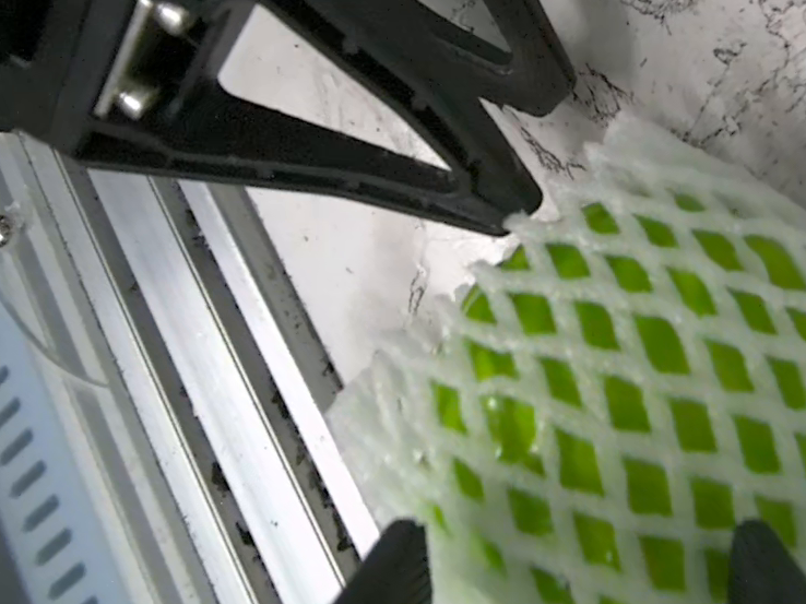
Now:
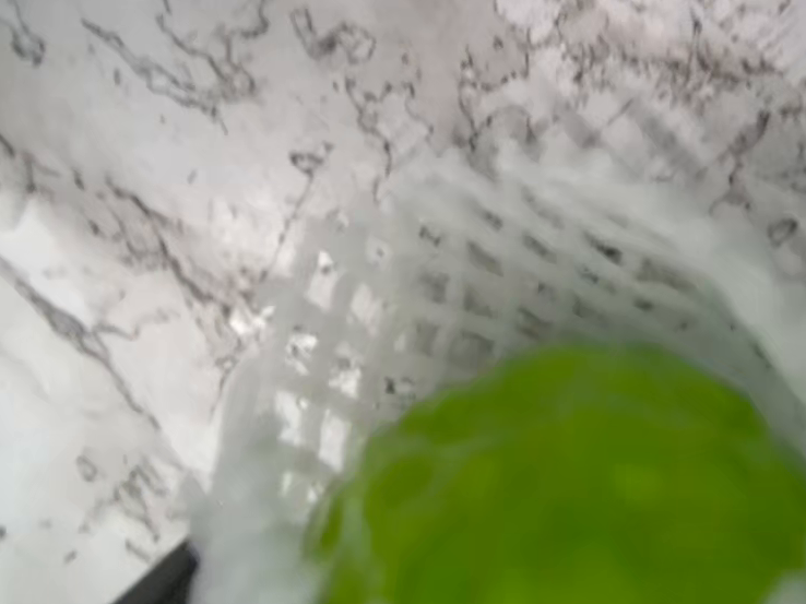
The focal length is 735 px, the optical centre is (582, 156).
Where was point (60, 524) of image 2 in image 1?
hidden
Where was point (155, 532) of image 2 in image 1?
hidden
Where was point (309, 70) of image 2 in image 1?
out of view
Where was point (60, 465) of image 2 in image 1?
hidden
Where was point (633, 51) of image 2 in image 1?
out of view
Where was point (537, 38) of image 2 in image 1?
out of view
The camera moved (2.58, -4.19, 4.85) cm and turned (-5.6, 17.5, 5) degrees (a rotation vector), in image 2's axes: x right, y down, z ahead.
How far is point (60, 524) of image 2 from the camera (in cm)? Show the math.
In image 1: hidden, so can't triangulate
Depth by eye ≈ 13.1 cm
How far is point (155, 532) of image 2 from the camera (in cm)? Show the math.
In image 1: hidden, so can't triangulate
Depth by eye ≈ 13.1 cm
